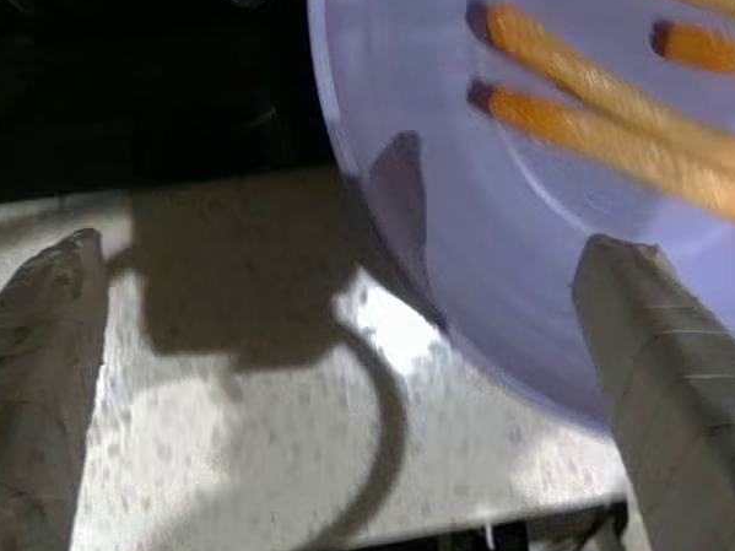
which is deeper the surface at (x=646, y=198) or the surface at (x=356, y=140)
The surface at (x=646, y=198)
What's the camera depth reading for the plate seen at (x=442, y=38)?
0.191 metres
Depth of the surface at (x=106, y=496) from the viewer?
0.197 metres
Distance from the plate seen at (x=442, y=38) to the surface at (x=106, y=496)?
0.140 metres
